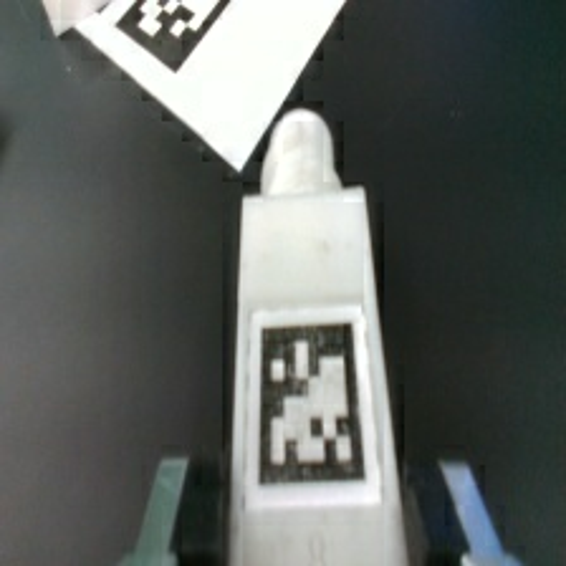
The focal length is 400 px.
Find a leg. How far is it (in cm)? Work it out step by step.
Position in the image: (309, 304)
Opposite edges: (236, 337), (380, 337)
Span in the image = 380 - 236 = 144 px
True span: about 2.7 cm
Depth = focal length * true span / span in the image = 400 * 2.7 / 144 = 7.5 cm
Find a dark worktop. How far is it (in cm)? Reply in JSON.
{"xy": [77, 304], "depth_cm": 13.7}
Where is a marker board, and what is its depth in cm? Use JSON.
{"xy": [216, 64], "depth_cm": 17.8}
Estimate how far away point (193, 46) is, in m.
0.185
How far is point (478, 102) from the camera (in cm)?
14.8
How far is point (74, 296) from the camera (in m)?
0.138
